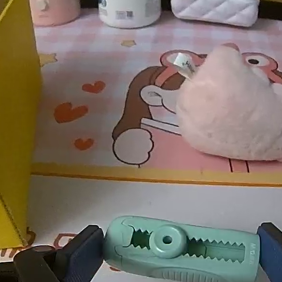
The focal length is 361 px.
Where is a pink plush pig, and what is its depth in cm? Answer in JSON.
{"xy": [239, 110], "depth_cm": 25.0}
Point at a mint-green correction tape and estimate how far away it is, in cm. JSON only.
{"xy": [181, 253], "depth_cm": 13.6}
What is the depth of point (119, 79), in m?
0.380
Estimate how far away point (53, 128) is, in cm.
31.3
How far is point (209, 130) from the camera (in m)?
0.260
